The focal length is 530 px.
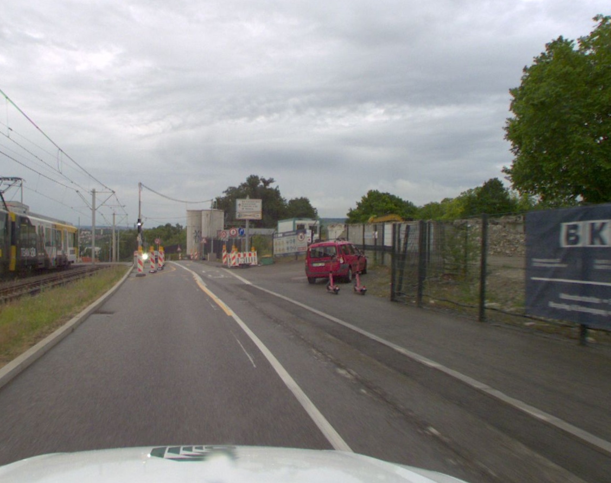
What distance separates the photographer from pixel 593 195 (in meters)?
65.5

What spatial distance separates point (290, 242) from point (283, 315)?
25.7 m

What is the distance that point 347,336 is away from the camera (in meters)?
9.43

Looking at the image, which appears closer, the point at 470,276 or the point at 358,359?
the point at 358,359

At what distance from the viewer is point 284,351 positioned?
792cm

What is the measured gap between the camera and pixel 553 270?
373 inches

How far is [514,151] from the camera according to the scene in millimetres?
68486

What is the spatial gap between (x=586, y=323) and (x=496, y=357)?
71.1 inches

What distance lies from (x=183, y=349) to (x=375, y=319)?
4.73m

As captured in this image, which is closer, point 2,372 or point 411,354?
point 2,372

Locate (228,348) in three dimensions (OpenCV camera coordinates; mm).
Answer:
(-1225, 1630, 8042)

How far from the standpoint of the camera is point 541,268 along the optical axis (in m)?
9.75

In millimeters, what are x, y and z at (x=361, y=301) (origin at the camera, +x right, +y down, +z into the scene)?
(1370, 1644, 15296)

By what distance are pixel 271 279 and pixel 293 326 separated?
1537 cm

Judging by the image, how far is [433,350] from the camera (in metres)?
8.24

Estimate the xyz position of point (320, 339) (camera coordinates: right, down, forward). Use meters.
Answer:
(0.17, 1.64, 9.19)

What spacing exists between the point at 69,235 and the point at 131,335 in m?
32.2

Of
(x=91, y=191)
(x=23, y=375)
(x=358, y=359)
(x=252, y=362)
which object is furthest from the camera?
(x=91, y=191)

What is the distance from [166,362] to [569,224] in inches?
256

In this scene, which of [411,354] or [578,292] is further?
[578,292]

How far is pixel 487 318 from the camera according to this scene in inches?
471

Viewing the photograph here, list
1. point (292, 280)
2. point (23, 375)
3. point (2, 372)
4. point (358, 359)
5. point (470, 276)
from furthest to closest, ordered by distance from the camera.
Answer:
point (292, 280)
point (470, 276)
point (358, 359)
point (23, 375)
point (2, 372)

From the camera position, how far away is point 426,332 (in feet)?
32.8
